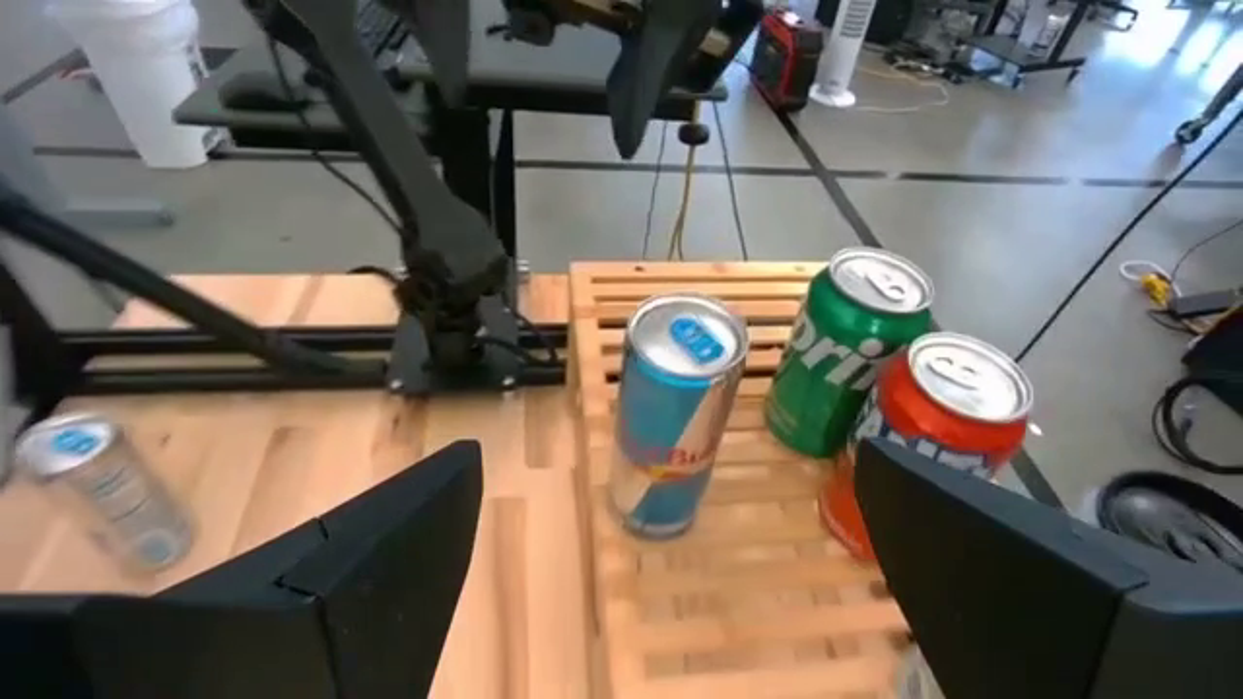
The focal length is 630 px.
Operator: With the photo rotated by two full turns, is the blue-and-silver can at (676, 418) to the right or left of the red can at (933, 437)?
Robot: Left.
Operator: Were this image turned on its side clockwise, would the blue-and-silver can at (676, 418) be shown below or above the red can at (933, 437)?
Robot: Above.
